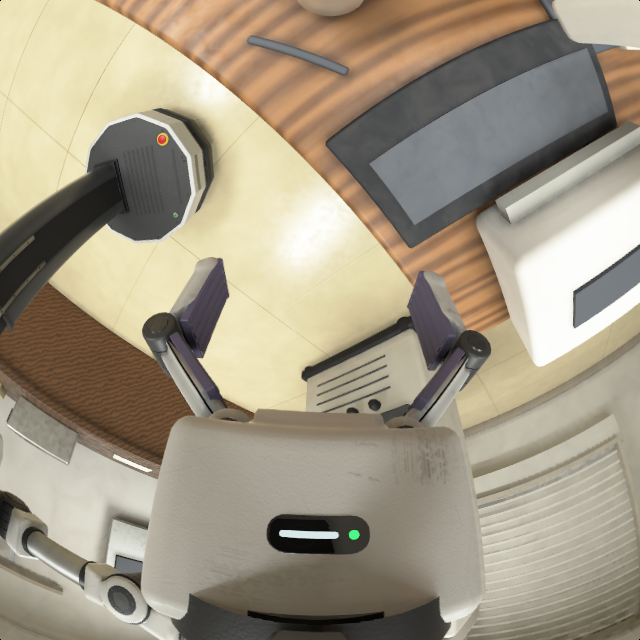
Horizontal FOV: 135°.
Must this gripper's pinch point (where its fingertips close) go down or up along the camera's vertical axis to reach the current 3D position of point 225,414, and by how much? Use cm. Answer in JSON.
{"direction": "down", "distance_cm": 4.6}

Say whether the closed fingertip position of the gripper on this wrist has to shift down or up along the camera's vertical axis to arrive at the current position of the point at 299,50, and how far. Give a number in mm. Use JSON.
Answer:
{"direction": "up", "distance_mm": 313}

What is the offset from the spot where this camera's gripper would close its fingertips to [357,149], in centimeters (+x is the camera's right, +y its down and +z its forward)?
(5.0, -20.8, 17.7)

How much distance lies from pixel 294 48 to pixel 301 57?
1.6 cm

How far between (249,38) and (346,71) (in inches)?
5.27

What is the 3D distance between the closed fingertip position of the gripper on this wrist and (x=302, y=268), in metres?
1.27

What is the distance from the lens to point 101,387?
1.52 meters

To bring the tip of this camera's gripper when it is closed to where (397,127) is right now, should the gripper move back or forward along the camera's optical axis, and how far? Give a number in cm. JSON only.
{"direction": "forward", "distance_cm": 15.0}

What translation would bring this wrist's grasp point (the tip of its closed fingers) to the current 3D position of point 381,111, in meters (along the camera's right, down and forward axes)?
(0.079, -0.247, 0.136)

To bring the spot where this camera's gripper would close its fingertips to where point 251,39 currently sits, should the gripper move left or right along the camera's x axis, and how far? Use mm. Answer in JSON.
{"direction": "left", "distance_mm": 86}

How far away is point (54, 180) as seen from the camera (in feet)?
2.89

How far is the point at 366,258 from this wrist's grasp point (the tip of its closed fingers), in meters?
1.25

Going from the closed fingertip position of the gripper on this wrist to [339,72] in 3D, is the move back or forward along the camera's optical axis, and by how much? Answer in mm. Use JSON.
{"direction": "forward", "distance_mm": 106}

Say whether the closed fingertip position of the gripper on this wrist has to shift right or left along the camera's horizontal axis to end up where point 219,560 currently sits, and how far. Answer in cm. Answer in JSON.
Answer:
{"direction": "left", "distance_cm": 1.8}

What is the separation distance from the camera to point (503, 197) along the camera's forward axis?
0.30 meters

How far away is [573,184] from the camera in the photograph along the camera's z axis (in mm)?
240

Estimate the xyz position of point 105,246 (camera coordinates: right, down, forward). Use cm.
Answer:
(-129.2, -44.3, 124.1)

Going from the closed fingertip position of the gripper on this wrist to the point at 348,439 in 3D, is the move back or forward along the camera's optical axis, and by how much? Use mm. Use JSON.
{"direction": "back", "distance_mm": 81}

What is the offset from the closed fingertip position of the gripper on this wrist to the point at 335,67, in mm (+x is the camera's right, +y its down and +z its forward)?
(19, -294, 100)
